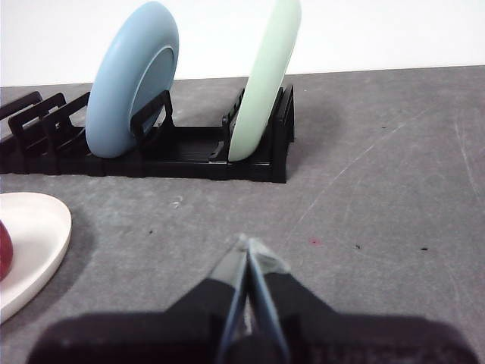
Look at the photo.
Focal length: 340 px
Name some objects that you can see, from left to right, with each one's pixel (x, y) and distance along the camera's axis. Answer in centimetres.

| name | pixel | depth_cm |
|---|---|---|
| red apple | [6, 246] | 29.2 |
| white plate | [38, 225] | 35.0 |
| black dish rack | [43, 138] | 50.0 |
| blue plate | [139, 64] | 35.5 |
| white plate | [267, 75] | 30.1 |

